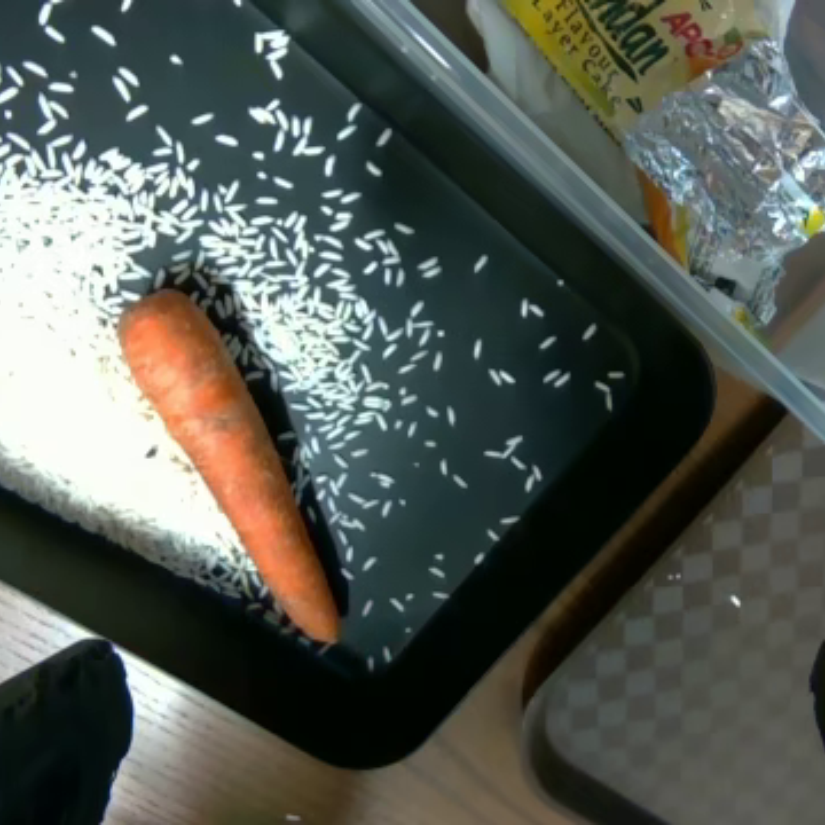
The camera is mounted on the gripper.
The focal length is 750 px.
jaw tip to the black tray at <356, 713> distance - 20.2 centimeters.
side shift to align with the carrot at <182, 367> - Left: 8.4 centimeters.
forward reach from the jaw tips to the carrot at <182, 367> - 13.3 centimeters.
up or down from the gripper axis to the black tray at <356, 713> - Down.
